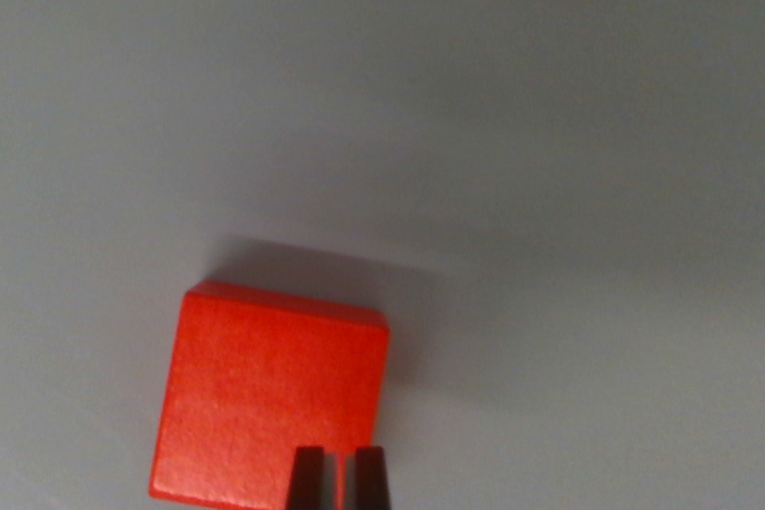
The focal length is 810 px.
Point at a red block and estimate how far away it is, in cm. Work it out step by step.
Position in the image: (276, 372)
Endpoints: (168, 386), (373, 423)
Span in pixels = √((373 − 168)² + (423 − 386)²) = 208 px
Physical span ≈ 4.3 cm
Depth = focal length × physical span / span in pixels = 810 × 4.3 / 208 = 16.7 cm
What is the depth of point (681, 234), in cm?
18.8
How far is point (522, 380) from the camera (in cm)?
18.9
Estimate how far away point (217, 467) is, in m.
0.17
